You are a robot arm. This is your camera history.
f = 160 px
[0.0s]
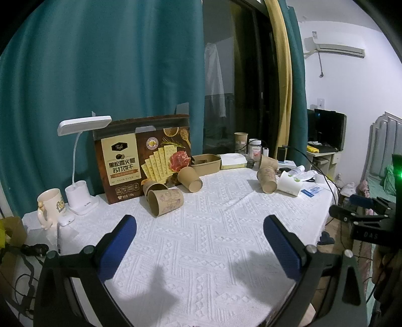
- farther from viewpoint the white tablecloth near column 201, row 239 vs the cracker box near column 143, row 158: cracker box
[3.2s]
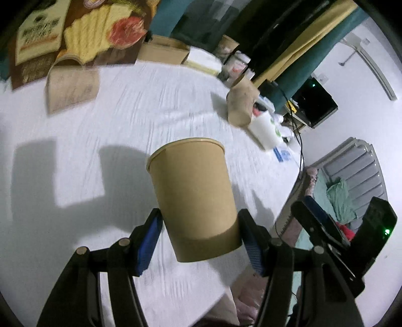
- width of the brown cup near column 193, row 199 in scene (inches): 2.1
